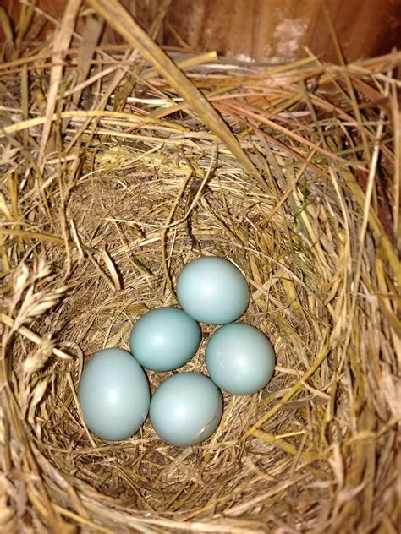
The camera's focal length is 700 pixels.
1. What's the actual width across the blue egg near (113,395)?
1.6 cm
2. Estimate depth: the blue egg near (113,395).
16.0 cm
